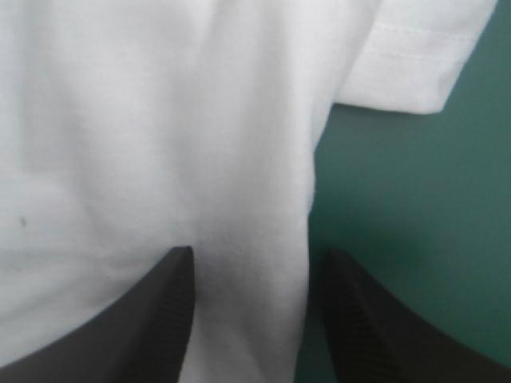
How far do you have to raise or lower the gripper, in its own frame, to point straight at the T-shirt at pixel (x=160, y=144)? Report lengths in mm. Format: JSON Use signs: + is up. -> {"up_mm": 39}
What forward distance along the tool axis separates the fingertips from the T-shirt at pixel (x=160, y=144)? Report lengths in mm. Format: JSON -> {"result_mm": 11}
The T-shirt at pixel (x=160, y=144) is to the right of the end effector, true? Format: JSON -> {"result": false}
